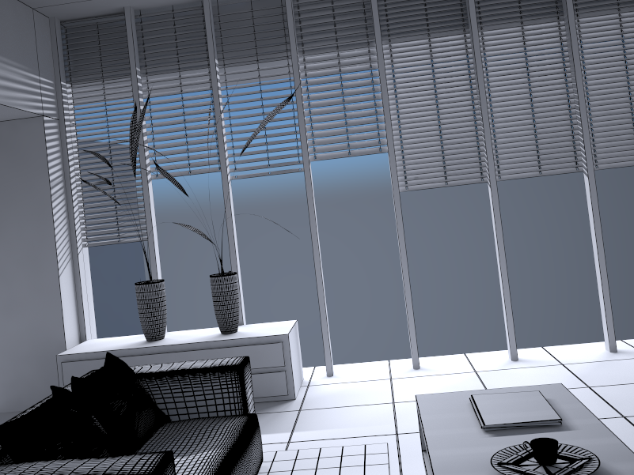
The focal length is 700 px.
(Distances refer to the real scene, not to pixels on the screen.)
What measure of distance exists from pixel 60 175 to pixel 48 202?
11.6 inches

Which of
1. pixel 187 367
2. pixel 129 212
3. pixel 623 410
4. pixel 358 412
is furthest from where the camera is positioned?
pixel 129 212

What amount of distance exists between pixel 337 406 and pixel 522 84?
2792 mm

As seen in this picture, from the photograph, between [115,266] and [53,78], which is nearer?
[53,78]

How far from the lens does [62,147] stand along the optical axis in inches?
217

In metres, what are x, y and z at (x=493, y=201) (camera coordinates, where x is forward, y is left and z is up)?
(5.26, -1.32, 0.27)

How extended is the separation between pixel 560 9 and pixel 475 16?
0.67 meters

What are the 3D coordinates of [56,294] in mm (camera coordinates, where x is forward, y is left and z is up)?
(5286, 1977, -430)

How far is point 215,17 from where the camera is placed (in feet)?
18.6

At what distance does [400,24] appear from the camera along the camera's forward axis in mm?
5363

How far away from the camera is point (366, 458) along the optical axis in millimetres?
3618

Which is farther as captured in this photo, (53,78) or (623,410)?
(53,78)

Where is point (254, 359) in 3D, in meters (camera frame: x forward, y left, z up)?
(4.85, 0.43, -0.83)

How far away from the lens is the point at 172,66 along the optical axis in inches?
226

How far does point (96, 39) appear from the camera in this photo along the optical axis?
5563 millimetres

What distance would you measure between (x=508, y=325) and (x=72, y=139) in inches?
149

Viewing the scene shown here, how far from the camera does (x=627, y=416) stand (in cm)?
385

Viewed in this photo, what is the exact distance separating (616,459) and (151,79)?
445cm

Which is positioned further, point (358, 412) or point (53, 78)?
point (53, 78)

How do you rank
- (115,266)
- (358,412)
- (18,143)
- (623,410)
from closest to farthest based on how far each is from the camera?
1. (623,410)
2. (358,412)
3. (18,143)
4. (115,266)

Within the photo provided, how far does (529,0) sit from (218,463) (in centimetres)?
420

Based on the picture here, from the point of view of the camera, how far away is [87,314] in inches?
221

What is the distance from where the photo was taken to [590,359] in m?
5.12
